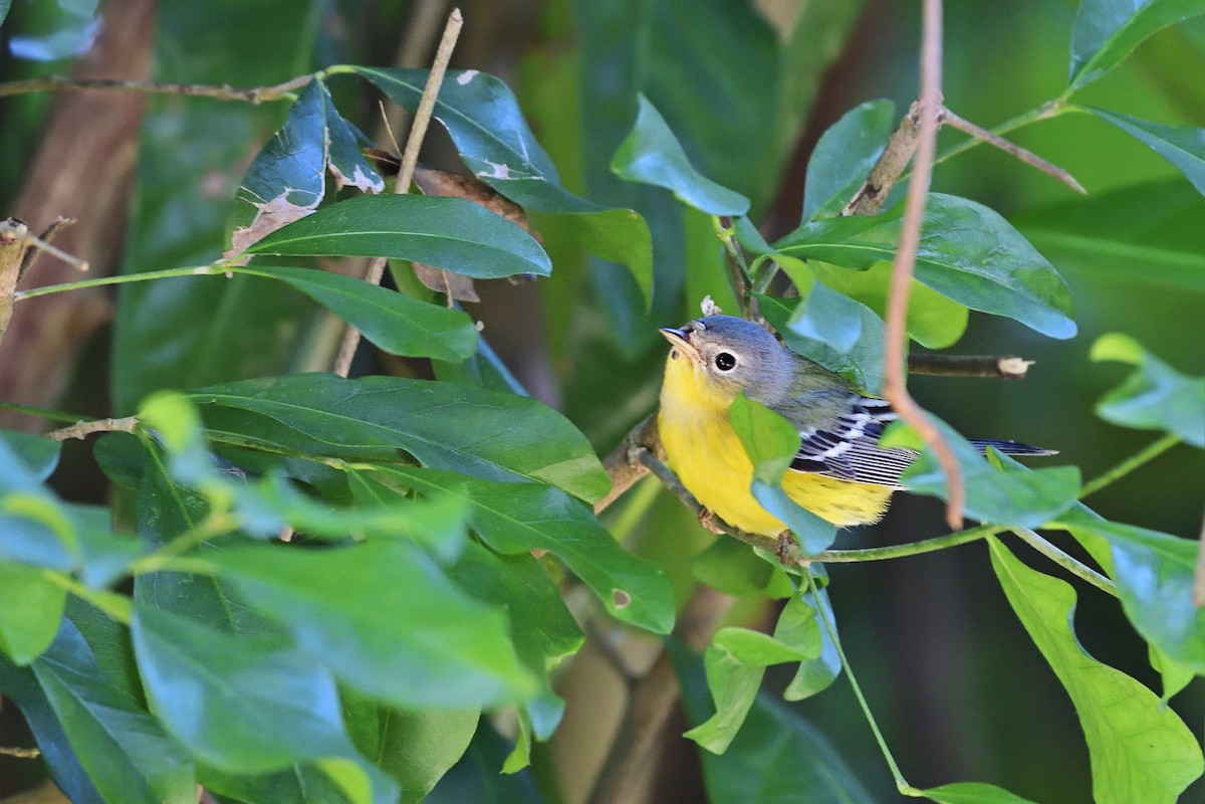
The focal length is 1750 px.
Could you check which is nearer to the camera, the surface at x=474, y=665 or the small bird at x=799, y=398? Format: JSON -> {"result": "surface at x=474, y=665"}
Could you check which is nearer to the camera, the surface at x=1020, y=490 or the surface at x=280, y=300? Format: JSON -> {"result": "surface at x=1020, y=490"}
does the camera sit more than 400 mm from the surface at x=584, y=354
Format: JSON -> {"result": true}
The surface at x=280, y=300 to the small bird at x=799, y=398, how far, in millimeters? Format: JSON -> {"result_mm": 159}
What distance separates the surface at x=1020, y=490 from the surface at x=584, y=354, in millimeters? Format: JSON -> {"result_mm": 295}
